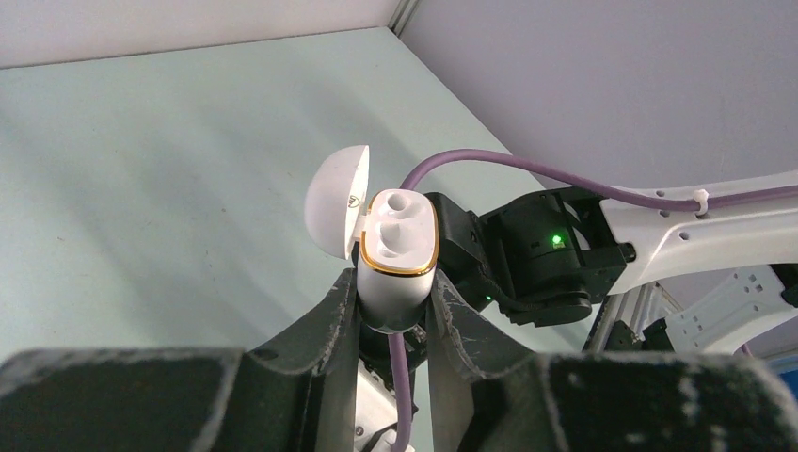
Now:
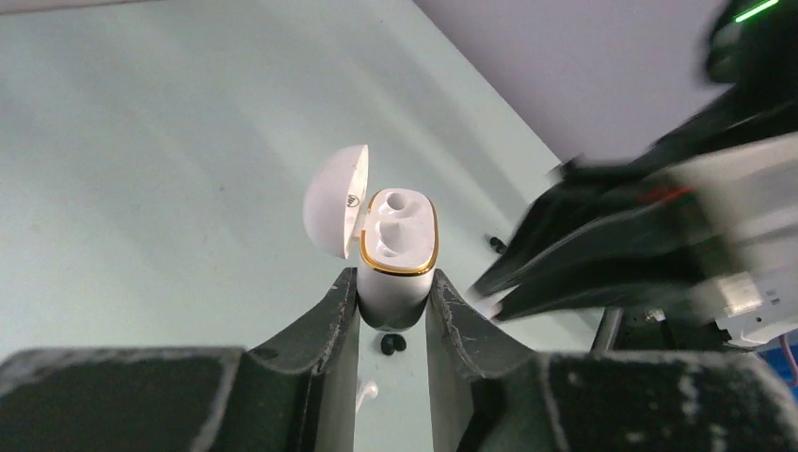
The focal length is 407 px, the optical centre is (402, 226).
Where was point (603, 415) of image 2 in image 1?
on the gripper
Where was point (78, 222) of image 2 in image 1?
[97, 237]
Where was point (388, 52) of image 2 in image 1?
[382, 92]
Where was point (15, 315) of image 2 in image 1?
[39, 314]
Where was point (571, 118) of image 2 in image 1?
[557, 150]
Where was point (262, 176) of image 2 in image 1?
[260, 200]
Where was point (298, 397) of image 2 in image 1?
on the gripper
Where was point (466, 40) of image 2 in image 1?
[457, 80]
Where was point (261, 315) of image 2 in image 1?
[253, 323]
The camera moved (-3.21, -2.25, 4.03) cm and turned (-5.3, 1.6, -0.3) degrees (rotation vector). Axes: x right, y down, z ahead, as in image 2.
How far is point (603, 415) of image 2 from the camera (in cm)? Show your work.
Match in image 1: it moves with the camera, so can't triangulate
Estimated depth ≈ 3.1 cm
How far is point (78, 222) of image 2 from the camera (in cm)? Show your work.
Match in image 1: (97, 237)
Lens distortion: small
Without the rotation = (97, 237) rotated by (5.3, -1.6, 0.3) degrees = (78, 197)
Parallax in y = 197 - 222 = -25 px
Pixels from centre = 197 - 226 = -29 px
Depth = (focal length * move down - pixels from centre * move ahead) / parallax = (407 * (-2.25) - (-29) * 4.03) / (-25) = (-915.75 - (-116.87)) / (-25) = -798.88 / (-25) = 32.0 cm
